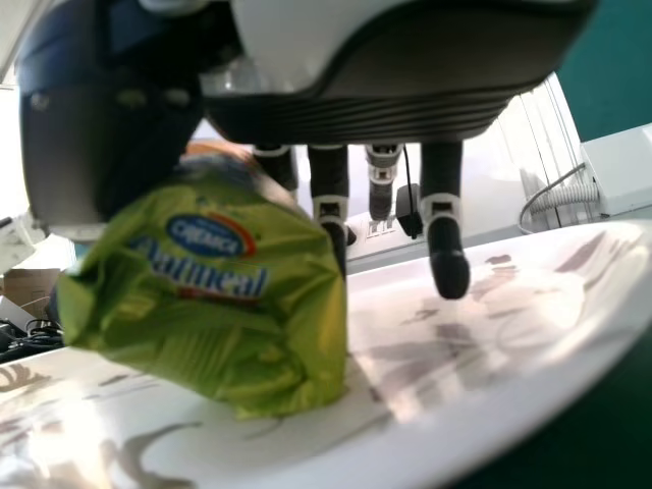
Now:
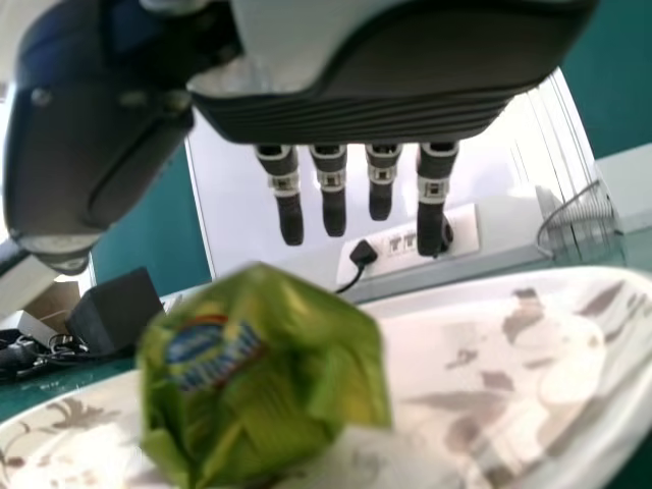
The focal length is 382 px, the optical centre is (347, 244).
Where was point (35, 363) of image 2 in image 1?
[10, 346]
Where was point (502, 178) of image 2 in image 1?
[486, 161]
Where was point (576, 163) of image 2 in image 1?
[561, 146]
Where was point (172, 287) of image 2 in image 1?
hidden
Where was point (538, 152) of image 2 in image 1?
[522, 134]
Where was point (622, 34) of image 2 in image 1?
[611, 18]
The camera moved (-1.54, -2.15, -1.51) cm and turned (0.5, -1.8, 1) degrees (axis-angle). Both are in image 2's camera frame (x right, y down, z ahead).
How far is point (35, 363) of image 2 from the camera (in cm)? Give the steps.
Same point in image 1: (10, 346)
Lens distortion: too large to triangulate
Depth by eye ≈ 53.6 cm
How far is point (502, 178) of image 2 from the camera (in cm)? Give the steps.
Same point in image 1: (486, 161)
Lens distortion: too large to triangulate
Depth by eye ≈ 53.6 cm
